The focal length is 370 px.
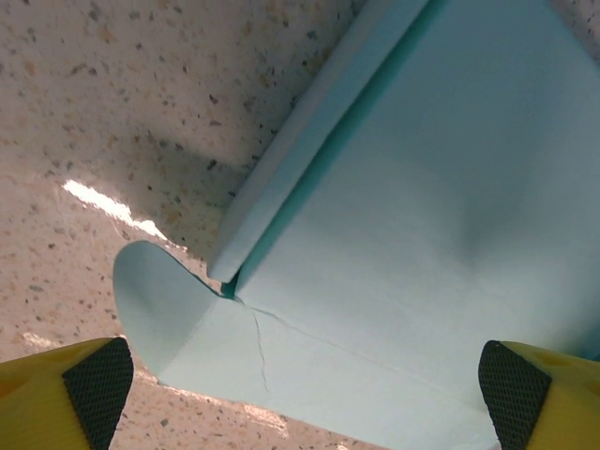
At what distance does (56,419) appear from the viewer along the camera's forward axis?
6.7 centimetres

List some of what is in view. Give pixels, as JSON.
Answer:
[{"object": "raised folded side strip", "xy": [309, 131]}]

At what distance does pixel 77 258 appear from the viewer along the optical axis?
13.3cm

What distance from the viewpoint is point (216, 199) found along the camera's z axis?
13.3 cm

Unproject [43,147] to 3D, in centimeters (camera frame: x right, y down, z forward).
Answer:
(-8.2, -2.5, 11.6)

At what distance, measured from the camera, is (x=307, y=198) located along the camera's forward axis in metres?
0.10

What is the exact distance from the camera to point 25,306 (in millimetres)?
138

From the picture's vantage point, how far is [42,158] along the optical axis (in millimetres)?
117

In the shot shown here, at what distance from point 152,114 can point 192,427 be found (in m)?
0.15

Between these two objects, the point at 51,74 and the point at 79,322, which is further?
the point at 79,322

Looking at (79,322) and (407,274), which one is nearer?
(407,274)

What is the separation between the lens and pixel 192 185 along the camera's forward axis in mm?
129

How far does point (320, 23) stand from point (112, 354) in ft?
0.36

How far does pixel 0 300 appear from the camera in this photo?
5.32 inches

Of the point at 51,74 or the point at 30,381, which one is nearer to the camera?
the point at 30,381

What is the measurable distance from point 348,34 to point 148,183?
82 mm

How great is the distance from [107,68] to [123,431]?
0.16m

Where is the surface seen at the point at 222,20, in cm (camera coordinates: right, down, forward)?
(-2.3, -6.2, 10.9)
